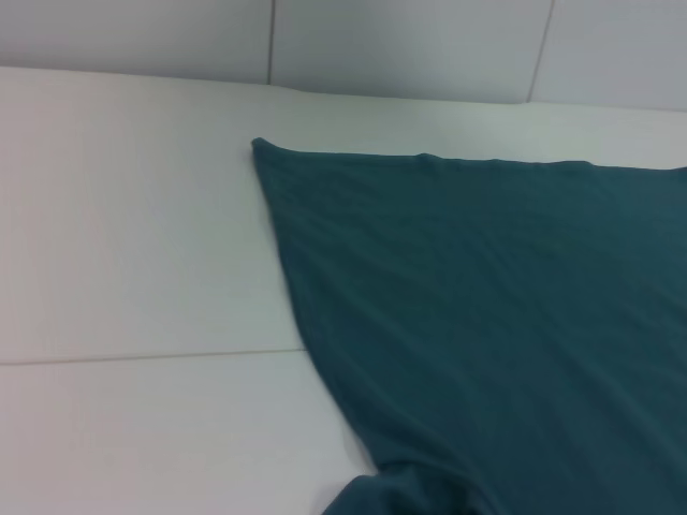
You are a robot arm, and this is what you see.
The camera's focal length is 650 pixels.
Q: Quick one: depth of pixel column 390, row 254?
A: 19.2 inches
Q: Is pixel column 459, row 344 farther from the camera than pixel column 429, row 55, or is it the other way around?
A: Pixel column 429, row 55
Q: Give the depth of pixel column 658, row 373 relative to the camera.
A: 15.5 inches
